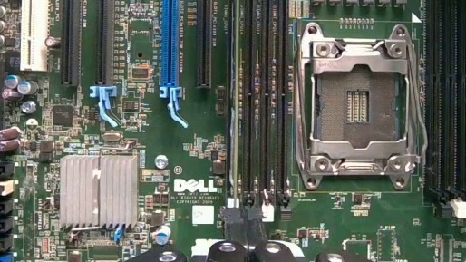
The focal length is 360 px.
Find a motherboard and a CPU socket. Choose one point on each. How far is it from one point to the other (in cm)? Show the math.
Motherboard: at (265, 42), depth ≈ 22.3 cm
CPU socket: at (359, 123), depth ≈ 22.2 cm
Gap in the image plane ≈ 7.8 cm
Depth gap = 22.3 − 22.2 = 0.1 cm
Total distance = √(gap in the image plane² + depth gap²) = √(7.8² + 0.1²) = 7.8 cm
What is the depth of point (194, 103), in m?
0.22
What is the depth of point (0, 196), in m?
0.22
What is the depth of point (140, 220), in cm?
22.2
